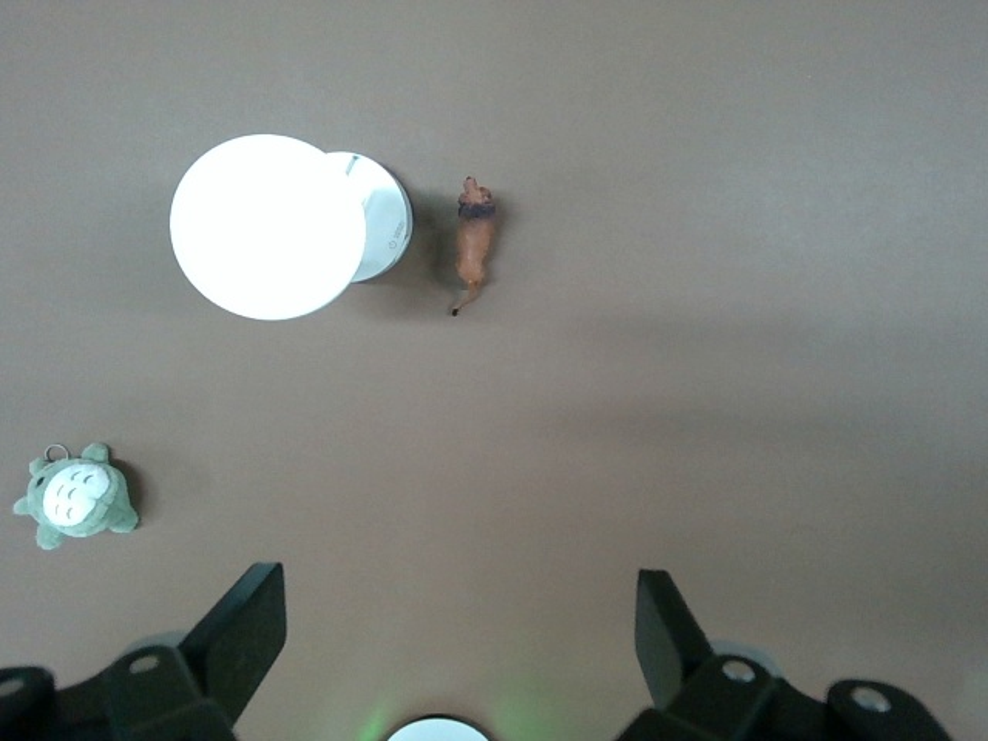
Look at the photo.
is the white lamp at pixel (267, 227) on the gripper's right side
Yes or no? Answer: No
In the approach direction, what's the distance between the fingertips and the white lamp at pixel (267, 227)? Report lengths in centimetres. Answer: 21.5 centimetres more.
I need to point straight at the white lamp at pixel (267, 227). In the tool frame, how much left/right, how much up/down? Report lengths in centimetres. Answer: Shift 13.2 centimetres left and 13.6 centimetres up.
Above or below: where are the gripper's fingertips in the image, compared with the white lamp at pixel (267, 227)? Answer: In the image, the gripper's fingertips are below the white lamp at pixel (267, 227).
